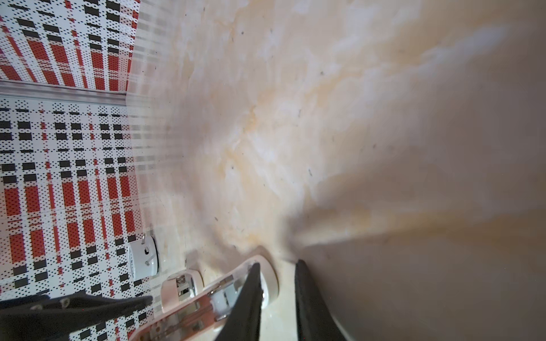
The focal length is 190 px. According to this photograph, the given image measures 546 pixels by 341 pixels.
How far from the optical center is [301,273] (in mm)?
87

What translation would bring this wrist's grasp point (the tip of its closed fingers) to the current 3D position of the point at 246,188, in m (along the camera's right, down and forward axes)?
(-0.020, -0.037, 0.035)

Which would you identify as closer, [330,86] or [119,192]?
[330,86]

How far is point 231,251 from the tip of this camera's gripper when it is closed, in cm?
7.3

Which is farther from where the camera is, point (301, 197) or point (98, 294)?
point (98, 294)

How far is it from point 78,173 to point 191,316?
73.7 cm

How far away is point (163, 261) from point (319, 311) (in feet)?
1.44

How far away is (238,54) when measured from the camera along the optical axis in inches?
4.80

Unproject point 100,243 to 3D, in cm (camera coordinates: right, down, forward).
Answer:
(-56.7, 23.1, 61.2)

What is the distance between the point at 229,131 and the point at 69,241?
2.508ft

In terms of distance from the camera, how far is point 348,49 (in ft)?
0.23

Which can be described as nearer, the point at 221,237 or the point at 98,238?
the point at 221,237

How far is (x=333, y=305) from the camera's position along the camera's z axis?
0.278 feet

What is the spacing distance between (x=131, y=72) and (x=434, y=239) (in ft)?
2.09

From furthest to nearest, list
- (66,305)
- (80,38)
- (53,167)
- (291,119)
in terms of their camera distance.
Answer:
(53,167), (80,38), (66,305), (291,119)

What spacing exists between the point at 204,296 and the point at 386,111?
6.30 inches

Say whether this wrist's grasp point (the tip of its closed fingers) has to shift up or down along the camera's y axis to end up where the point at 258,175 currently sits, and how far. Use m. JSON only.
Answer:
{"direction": "up", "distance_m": 0.045}

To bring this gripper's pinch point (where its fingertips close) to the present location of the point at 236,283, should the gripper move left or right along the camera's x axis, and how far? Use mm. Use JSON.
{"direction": "left", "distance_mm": 26}

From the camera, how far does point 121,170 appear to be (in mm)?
670

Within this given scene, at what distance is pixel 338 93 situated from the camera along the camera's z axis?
74mm

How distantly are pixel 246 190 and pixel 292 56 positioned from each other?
0.08m

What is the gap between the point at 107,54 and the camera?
1.677 ft

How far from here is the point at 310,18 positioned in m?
0.08

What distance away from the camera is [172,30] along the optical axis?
215mm

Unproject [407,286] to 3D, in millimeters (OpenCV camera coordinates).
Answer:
(42, 37, 62)

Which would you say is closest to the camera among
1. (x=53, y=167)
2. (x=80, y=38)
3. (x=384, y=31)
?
(x=384, y=31)

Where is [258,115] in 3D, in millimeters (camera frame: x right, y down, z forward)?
(-10, -28, 111)
